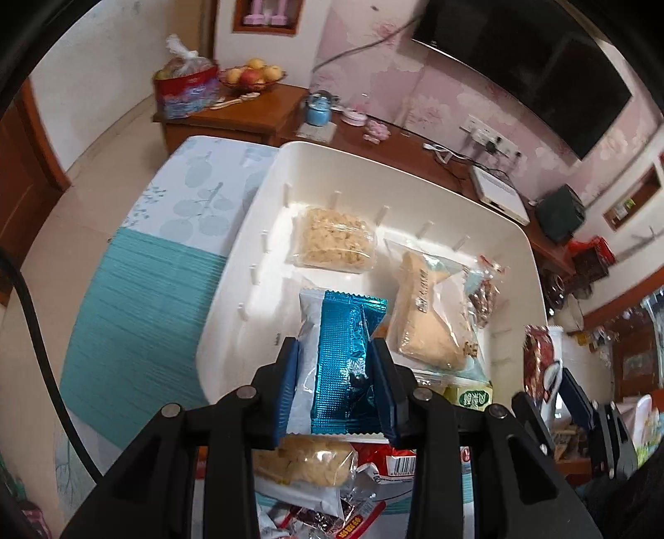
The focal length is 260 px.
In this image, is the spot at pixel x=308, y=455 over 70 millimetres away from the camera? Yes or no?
Yes
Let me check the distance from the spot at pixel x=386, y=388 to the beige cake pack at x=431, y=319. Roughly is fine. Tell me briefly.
roughly 142 millimetres
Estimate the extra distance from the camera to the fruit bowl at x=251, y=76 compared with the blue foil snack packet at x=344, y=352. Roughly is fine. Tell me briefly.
Just about 529 millimetres.
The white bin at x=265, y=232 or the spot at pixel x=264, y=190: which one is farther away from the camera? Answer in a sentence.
The white bin at x=265, y=232 is the more distant one.
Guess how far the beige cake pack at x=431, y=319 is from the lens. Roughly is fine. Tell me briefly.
208 millimetres.
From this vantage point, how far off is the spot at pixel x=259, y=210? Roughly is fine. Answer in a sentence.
Its depth is about 199 millimetres.
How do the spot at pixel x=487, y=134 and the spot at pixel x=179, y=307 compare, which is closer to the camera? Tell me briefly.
The spot at pixel x=179, y=307, by the look of it.
